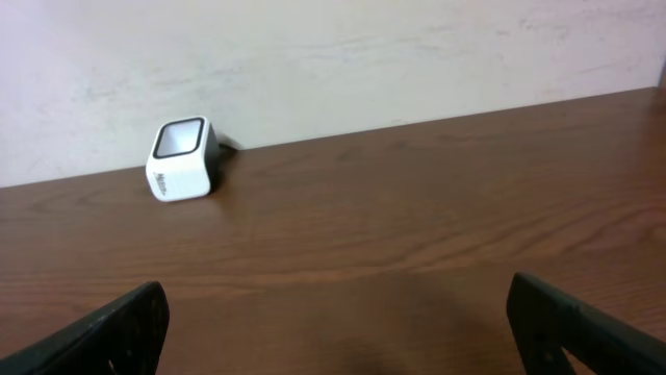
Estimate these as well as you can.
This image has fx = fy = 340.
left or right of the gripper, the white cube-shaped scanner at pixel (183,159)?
Left
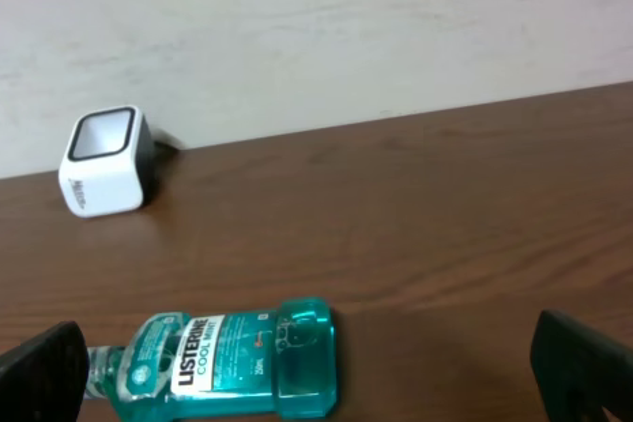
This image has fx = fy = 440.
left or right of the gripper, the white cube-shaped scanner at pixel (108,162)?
Left
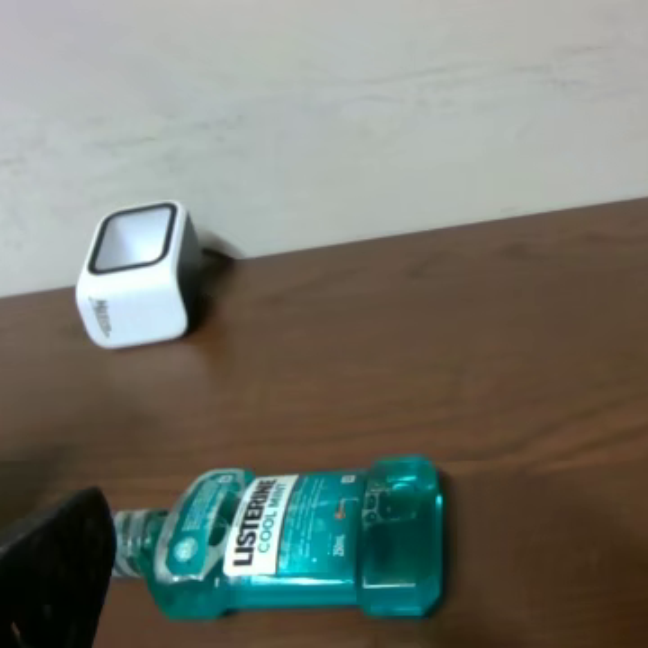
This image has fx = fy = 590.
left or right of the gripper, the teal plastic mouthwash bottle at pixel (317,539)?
Left
